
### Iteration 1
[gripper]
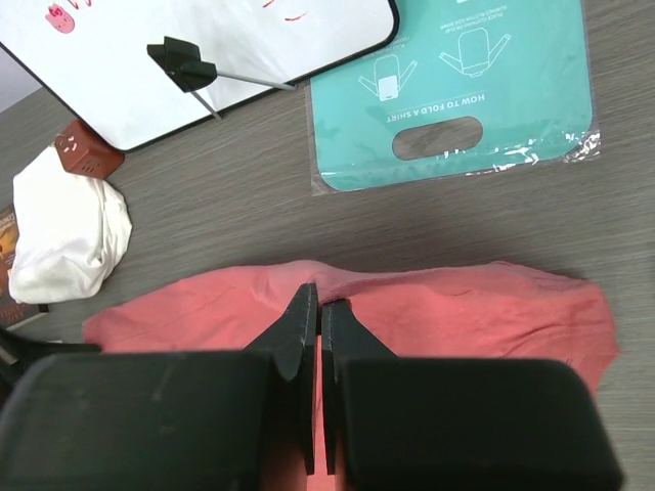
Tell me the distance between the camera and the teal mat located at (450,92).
0.369 m.
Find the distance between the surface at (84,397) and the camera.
0.033 m.

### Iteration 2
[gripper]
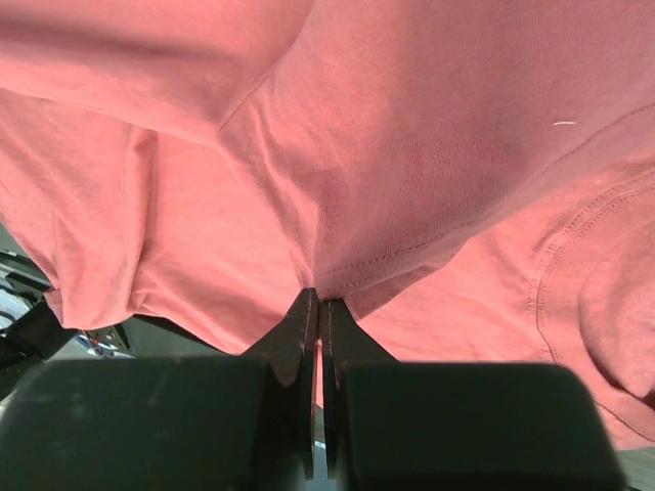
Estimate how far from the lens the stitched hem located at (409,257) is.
0.147 m.

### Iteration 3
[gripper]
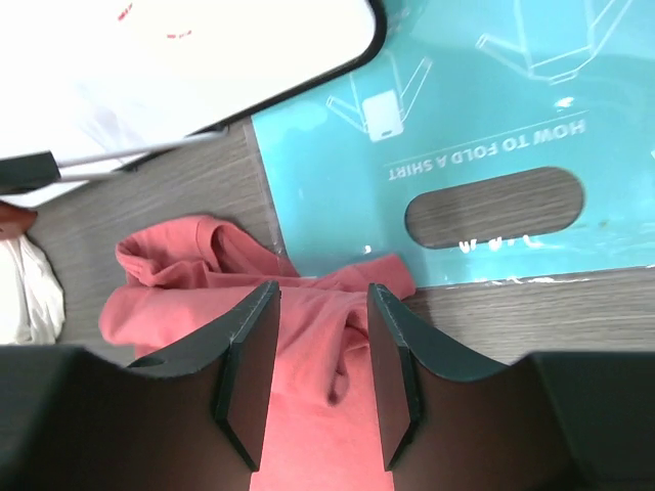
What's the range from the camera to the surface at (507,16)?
0.176 m.
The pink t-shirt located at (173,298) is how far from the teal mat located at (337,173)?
0.140 m.
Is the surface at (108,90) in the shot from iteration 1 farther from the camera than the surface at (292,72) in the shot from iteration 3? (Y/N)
Y.
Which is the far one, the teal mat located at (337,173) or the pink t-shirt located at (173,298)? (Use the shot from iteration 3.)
The pink t-shirt.
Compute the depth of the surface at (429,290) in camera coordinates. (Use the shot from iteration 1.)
0.333 m.
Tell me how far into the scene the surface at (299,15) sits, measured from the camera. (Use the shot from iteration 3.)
0.182 m.
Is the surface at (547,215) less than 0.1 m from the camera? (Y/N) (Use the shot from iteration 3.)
N.
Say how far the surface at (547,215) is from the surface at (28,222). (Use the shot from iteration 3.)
0.480 m.
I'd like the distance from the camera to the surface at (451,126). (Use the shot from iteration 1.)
0.369 m.
